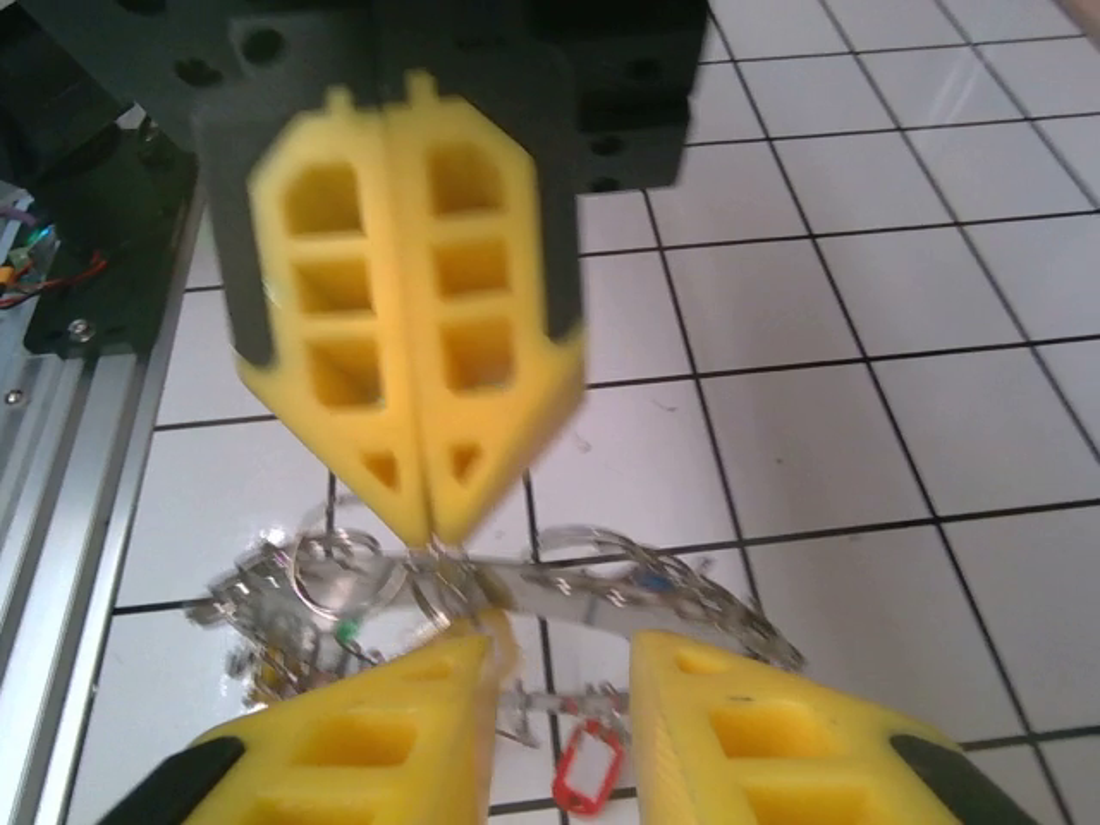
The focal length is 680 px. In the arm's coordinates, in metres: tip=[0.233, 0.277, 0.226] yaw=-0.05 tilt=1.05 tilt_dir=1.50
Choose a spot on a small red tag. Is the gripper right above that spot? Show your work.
Small red tag: pixel (585, 765)
Spot straight below the gripper: (543, 798)
Error right in the picture ≈ 0.017 m
Error up in the picture ≈ 0.012 m
Picture right, in the arm's axes = (cos(yaw), sin(yaw)) = (cos(-0.05), sin(-0.05)) = (0.999, -0.050)
Picture up, in the arm's axes = (-sin(yaw), cos(yaw)) = (0.050, 0.999)
Move = error right × picture right + error up × picture up = 0.017 × (0.999, -0.050) + 0.012 × (0.050, 0.999) = (0.018, 0.011) m
Target = tip + move = (0.233, 0.277) + (0.018, 0.011) = (0.251, 0.288) m
Distance to move = √(0.018² + 0.011²) = 0.021 m
Lined up (within 0.02 m)? 0.021 ≥ 0.02, so no
